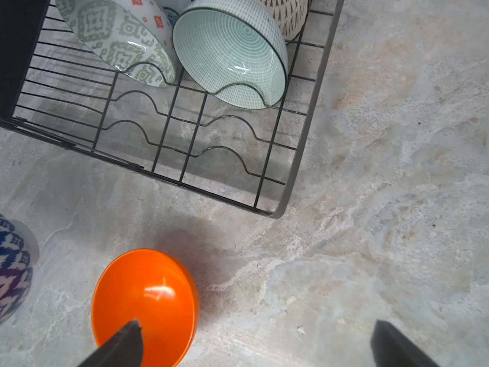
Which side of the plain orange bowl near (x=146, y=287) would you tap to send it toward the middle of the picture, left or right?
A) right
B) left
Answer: B)
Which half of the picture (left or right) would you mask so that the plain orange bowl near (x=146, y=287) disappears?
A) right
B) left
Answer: B)
